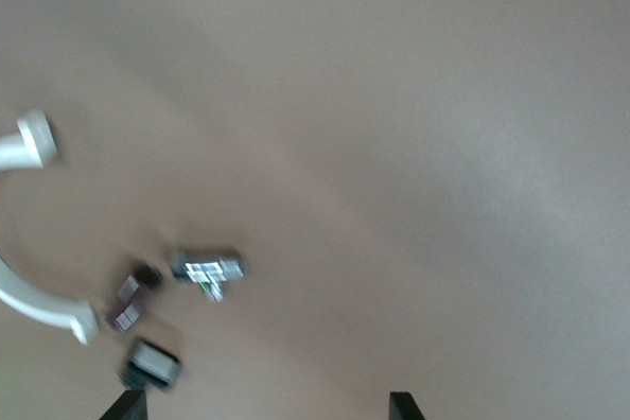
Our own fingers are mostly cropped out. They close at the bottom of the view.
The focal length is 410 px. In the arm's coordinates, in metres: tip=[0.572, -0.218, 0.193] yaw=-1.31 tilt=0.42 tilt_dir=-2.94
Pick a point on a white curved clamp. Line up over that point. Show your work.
White curved clamp: at (30, 149)
Going straight down, the gripper lands at: (286, 217)
Gap right in the image ≈ -0.182 m
Gap up in the image ≈ 0.066 m
Image right, in the arm's axes = (cos(yaw), sin(yaw)) = (cos(-1.31), sin(-1.31)) = (0.258, -0.966)
Image up, in the arm's axes = (-sin(yaw), cos(yaw)) = (0.966, 0.258)
Move = gap right × image right + gap up × image up = -0.182 × (0.258, -0.966) + 0.066 × (0.966, 0.258) = (0.017, 0.193) m
New position = tip + move = (0.572, -0.218) + (0.017, 0.193) = (0.589, -0.025) m
Distance to move = √(0.017² + 0.193²) = 0.194 m
Lined up before the move (within 0.02 m)? 0.194 ≥ 0.02, so no
